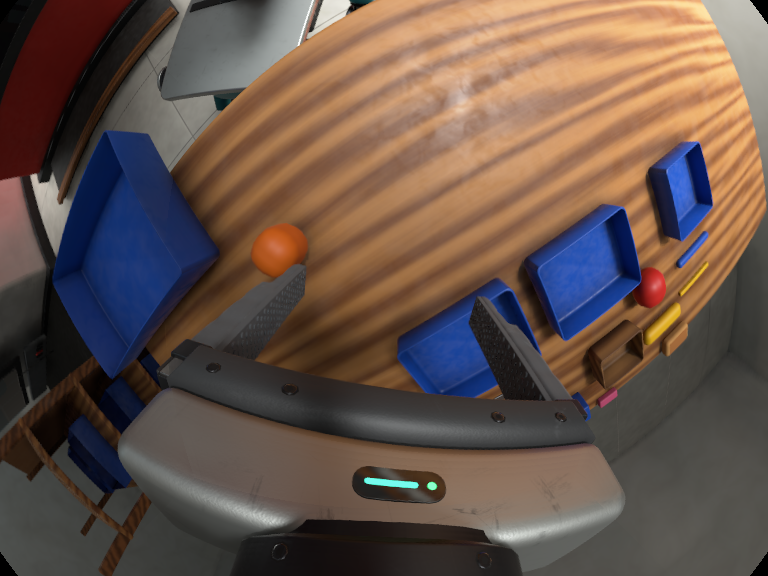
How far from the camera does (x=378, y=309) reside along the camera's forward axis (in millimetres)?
405

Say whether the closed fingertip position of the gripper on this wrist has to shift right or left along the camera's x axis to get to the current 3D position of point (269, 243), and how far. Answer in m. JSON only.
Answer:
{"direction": "left", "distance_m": 0.132}

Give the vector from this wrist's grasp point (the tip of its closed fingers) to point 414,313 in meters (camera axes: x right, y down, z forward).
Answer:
(0.040, 0.031, 0.197)

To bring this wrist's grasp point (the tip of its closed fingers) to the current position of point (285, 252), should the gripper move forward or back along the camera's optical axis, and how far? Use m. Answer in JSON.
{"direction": "forward", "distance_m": 0.091}

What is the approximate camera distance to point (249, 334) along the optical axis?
117 mm

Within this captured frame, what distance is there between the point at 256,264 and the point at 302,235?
0.071m

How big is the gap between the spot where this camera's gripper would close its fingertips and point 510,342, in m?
0.096

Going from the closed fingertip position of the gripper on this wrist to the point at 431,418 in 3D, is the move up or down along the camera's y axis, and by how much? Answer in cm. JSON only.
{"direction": "down", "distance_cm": 2.9}

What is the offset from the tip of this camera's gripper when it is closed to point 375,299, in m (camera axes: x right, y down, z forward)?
(-0.017, 0.011, 0.192)

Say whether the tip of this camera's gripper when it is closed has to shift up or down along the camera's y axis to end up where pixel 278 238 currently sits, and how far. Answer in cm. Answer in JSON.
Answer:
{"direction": "up", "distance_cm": 6.1}

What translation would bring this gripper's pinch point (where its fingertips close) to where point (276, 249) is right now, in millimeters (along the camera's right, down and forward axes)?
(-124, -48, 87)

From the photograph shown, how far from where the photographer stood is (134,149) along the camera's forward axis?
26.9cm

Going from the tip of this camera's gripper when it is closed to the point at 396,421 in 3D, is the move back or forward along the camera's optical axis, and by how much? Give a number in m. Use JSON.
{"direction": "back", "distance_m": 0.143}

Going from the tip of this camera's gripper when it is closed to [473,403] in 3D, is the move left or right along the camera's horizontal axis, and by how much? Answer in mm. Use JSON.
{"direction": "right", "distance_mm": 22}

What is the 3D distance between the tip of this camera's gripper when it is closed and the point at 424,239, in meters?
0.181

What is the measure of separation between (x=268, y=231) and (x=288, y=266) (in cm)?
4.7

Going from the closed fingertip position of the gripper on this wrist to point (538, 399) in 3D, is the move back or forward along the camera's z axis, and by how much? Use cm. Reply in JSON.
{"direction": "back", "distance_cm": 10.8}

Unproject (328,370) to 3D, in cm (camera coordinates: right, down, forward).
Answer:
(-9.2, 13.7, 44.7)

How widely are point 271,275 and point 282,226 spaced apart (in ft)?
0.200

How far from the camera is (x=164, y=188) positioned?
311mm
